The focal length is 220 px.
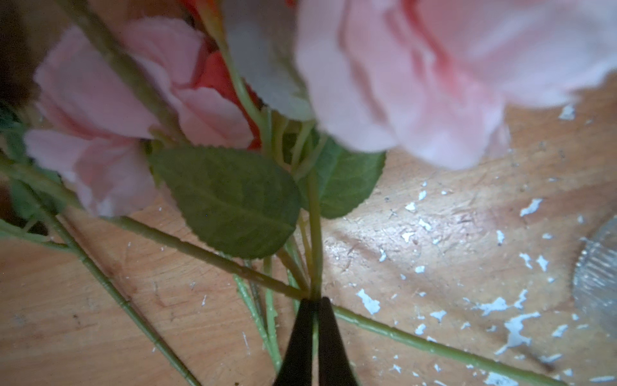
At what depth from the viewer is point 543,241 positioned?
0.394ft

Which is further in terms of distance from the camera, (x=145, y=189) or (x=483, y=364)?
(x=483, y=364)

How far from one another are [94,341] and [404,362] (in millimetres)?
234

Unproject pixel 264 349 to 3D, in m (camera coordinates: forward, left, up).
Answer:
(0.157, 0.036, -0.112)

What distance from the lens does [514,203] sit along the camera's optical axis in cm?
11.5

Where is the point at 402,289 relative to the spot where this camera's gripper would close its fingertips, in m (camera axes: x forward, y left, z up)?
(0.041, -0.056, -0.010)

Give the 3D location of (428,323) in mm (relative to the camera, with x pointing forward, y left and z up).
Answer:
(141, -75, -84)

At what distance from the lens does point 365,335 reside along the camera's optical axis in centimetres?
14.7

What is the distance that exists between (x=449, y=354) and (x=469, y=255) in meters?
0.070

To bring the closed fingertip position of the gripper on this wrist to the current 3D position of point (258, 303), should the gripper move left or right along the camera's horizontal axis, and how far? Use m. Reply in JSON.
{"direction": "left", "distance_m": 0.036}

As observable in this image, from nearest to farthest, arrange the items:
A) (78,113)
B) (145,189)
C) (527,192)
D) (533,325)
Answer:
(78,113)
(145,189)
(527,192)
(533,325)

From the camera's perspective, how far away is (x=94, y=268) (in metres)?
0.145

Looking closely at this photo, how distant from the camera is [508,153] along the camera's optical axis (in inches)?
4.26

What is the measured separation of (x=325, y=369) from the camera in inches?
2.40

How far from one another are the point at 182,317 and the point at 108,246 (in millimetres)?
66

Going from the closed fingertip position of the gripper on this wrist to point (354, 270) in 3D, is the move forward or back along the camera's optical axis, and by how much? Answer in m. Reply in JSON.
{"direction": "forward", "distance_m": 0.039}

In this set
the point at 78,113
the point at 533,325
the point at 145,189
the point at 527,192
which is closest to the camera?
the point at 78,113

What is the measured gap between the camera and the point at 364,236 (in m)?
0.126

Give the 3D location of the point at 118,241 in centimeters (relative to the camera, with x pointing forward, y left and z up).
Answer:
(13.8, 12.6, -3.3)

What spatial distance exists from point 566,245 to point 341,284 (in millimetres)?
127

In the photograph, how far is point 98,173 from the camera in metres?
0.076

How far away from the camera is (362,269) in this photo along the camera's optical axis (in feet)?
0.434

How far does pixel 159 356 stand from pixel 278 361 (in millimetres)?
168

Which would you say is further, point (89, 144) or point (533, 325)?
point (533, 325)

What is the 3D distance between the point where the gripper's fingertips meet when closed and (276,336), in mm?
77

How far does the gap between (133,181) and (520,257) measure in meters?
0.198

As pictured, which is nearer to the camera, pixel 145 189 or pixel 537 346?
pixel 145 189
